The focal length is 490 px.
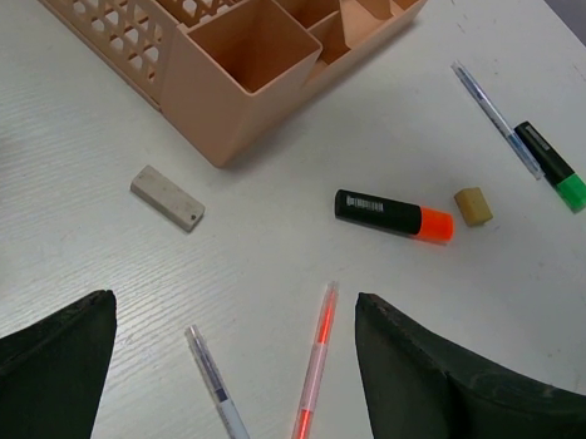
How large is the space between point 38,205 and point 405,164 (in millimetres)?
316

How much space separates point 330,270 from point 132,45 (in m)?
0.226

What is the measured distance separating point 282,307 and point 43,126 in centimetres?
22.1

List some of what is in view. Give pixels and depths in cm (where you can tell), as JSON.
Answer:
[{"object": "small grey block eraser", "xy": [167, 197], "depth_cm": 35.2}, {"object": "slim pink pen", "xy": [310, 388], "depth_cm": 33.4}, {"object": "black highlighter", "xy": [392, 215], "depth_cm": 41.5}, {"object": "clear blue pen", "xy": [235, 432]}]

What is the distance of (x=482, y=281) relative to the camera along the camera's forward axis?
44.1 centimetres

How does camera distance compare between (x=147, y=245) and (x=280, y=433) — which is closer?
(x=280, y=433)

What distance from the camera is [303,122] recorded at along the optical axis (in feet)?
1.463

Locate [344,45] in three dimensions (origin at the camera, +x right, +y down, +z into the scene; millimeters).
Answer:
(43, -148, 434)

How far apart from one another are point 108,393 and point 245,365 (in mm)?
91

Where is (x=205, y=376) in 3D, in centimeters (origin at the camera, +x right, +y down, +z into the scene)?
(-5.7, 10.3, 31.4)

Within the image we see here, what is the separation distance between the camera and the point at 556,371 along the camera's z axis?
427 mm

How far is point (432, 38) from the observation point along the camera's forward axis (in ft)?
1.883

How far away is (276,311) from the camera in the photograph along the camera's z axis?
0.355 m

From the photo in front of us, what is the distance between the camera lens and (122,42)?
39.1cm

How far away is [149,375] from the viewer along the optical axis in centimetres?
30.2

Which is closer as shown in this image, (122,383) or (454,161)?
(122,383)

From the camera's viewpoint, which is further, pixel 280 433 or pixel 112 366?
pixel 280 433

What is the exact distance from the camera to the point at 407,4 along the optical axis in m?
0.558
